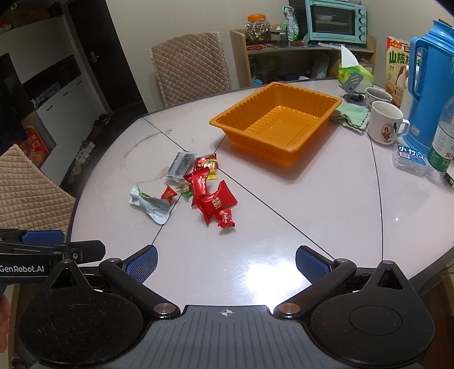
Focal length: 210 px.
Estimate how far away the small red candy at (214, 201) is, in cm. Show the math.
True size ≈ 6.0 cm
Endpoints: (201, 211), (230, 191)
Size in pixels = sqrt((230 - 201)^2 + (211 - 191)^2) = 35 px
Distance from the camera = focal length * true size / size in pixels = 210 * 6.0 / 35 = 36.0 cm
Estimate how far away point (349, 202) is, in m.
0.333
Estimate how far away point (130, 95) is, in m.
2.674
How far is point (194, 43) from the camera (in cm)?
99.5
